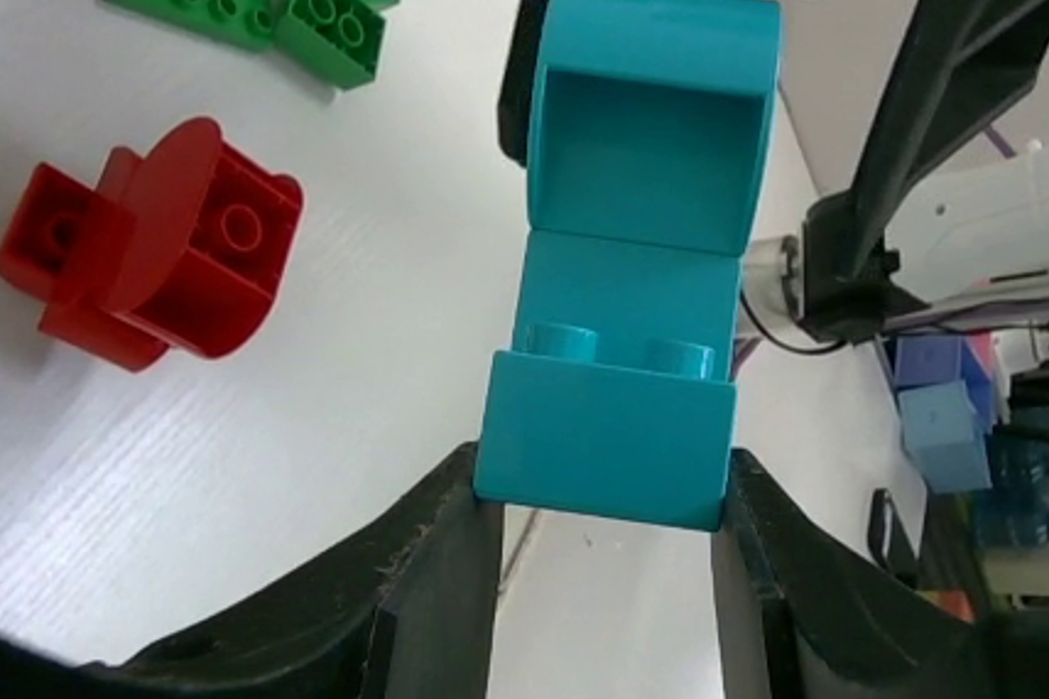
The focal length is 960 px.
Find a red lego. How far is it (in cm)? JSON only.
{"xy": [153, 261], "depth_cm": 25.4}
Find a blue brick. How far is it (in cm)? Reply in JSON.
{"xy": [609, 393], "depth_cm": 12.4}
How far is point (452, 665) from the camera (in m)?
0.108
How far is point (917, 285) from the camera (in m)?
0.569
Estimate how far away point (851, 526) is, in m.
0.927
